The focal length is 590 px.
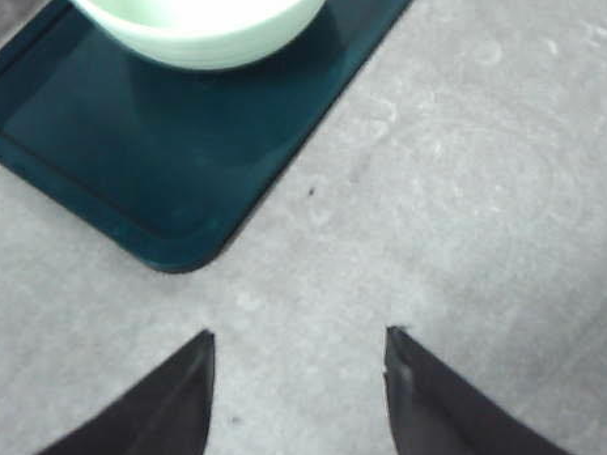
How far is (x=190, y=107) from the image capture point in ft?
0.96

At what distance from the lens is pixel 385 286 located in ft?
0.85

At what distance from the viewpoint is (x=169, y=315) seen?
259 mm

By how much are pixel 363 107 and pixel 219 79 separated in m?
0.07

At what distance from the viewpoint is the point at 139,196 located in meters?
0.28

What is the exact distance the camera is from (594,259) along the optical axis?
0.26m

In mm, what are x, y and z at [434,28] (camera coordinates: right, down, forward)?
(69, -104, 307)

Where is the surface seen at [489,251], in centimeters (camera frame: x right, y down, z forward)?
(8.2, 1.1, 26.3)

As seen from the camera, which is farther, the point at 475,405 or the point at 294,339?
the point at 294,339

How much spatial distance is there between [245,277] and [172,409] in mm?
171

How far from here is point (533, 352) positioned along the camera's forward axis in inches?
9.70

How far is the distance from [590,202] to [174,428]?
0.23m

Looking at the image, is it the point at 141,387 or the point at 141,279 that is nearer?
the point at 141,387

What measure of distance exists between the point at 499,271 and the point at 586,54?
126 mm

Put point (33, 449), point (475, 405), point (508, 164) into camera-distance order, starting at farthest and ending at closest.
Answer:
point (508, 164)
point (33, 449)
point (475, 405)

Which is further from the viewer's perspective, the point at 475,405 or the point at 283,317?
the point at 283,317

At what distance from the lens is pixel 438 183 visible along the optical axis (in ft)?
0.90

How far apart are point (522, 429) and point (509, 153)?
0.21 m

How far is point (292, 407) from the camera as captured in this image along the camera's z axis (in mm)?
243

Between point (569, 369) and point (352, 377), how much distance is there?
0.09 m

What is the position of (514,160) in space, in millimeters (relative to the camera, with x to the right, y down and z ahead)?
(99, -32, 278)

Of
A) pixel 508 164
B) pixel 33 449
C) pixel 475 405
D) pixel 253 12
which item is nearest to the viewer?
pixel 475 405

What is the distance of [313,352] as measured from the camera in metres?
0.25
